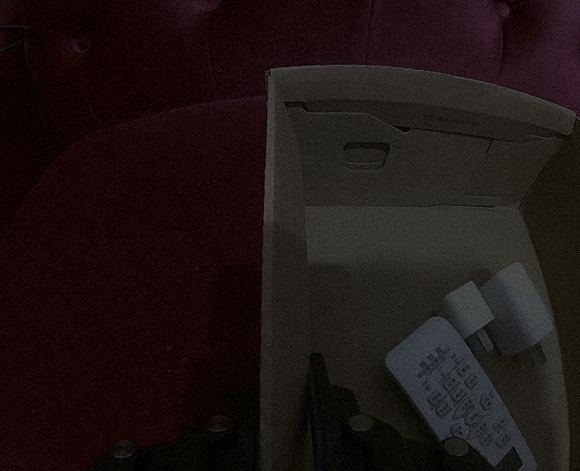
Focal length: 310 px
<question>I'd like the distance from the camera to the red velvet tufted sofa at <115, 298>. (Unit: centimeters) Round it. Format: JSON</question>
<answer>{"estimate_cm": 21}</answer>
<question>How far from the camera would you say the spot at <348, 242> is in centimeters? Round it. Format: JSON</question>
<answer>{"estimate_cm": 22}</answer>
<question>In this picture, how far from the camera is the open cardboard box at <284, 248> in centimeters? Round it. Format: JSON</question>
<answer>{"estimate_cm": 11}</answer>
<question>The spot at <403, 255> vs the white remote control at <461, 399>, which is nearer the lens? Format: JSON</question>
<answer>{"estimate": "white remote control at <461, 399>"}</answer>
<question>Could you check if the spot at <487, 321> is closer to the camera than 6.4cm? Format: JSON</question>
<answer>{"estimate": false}</answer>
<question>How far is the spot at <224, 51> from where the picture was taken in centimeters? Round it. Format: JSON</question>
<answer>{"estimate_cm": 32}</answer>
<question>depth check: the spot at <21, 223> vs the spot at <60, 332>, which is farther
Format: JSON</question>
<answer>{"estimate": "spot at <21, 223>"}</answer>
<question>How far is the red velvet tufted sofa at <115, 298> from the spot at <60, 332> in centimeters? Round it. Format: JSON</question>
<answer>{"estimate_cm": 6}</answer>
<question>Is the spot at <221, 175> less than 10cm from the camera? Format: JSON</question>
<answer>{"estimate": false}</answer>
